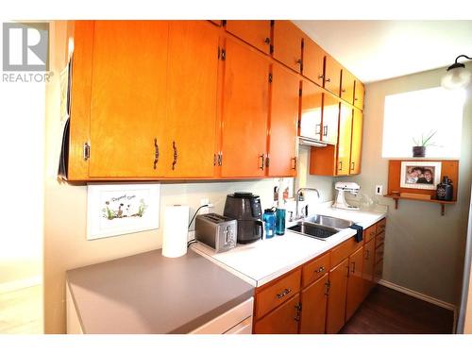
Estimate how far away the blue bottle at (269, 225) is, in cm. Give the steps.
Endpoints: (269, 208), (269, 238)
True span ≈ 21.8 cm
Span in the image = 238 − 208 = 30 px
Focal length ≈ 220 px
Depth = focal length × true span ÷ span in the image = 220 × 21.8 ÷ 30 = 159.9 cm
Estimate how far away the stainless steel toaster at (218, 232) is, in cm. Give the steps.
Endpoints: (194, 232), (237, 232)
True span ≈ 24.5 cm
Span in the image = 237 − 194 = 43 px
Depth = focal length × true span ÷ span in the image = 220 × 24.5 ÷ 43 = 125.3 cm
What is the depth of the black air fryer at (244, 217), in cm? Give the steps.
Endpoints: (242, 191), (242, 244)
True span ≈ 33.8 cm
Span in the image = 244 − 191 = 53 px
Depth = focal length × true span ÷ span in the image = 220 × 33.8 ÷ 53 = 140.3 cm
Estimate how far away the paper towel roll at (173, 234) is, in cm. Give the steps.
Endpoints: (176, 205), (173, 257)
True span ≈ 29.1 cm
Span in the image = √((176 − 173)² + (257 − 205)²) = 52 px
Depth = focal length × true span ÷ span in the image = 220 × 29.1 ÷ 52 = 123.1 cm
